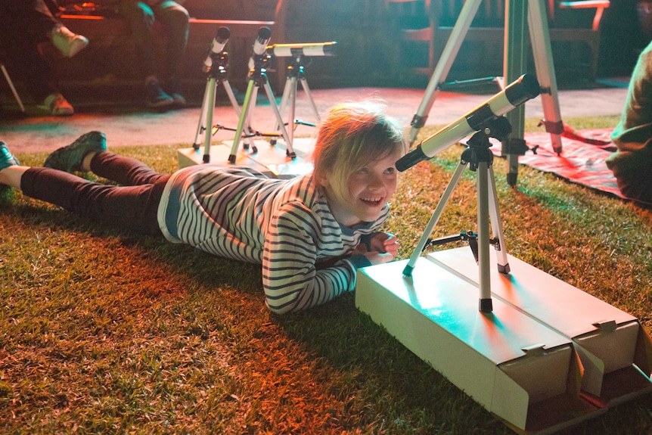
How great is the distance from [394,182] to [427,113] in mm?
1481

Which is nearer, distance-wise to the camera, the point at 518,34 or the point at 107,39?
the point at 518,34

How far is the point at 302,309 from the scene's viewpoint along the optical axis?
127cm

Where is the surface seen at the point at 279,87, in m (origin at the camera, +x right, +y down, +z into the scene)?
(-0.44, -1.22, 5.12)

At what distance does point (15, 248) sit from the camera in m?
1.57

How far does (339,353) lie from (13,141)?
2.76 metres

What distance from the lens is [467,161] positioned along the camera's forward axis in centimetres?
100

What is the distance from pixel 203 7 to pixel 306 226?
15.7 feet

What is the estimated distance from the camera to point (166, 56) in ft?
14.7

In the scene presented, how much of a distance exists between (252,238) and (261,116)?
279cm

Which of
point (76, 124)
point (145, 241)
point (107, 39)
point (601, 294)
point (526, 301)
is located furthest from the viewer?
point (107, 39)

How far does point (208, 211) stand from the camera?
4.99 feet

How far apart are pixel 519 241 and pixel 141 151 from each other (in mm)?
1942

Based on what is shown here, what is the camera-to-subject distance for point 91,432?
2.97ft

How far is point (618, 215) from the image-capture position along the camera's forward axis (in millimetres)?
1999

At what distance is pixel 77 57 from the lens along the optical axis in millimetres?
4801

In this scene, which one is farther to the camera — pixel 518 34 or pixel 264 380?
pixel 518 34

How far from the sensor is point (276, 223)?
122 cm

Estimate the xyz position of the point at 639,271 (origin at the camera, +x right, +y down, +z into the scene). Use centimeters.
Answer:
(87, 15, 152)

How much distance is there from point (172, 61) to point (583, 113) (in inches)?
132

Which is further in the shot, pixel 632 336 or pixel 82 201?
pixel 82 201

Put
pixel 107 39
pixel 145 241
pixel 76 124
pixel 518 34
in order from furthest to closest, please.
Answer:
pixel 107 39
pixel 76 124
pixel 518 34
pixel 145 241

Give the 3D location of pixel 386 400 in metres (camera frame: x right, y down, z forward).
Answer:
(0.11, 0.33, 0.98)
